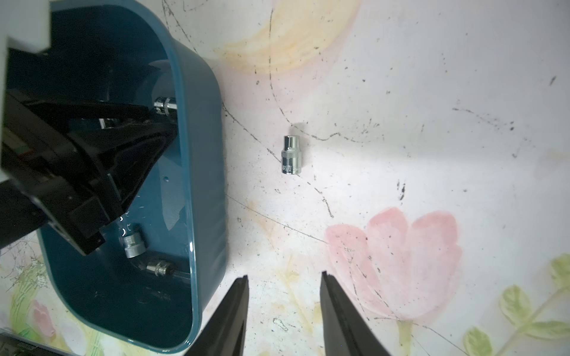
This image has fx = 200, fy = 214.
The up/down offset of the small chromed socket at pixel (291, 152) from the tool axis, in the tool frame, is 31 mm up.
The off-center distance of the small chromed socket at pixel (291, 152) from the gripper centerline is 7 mm right.
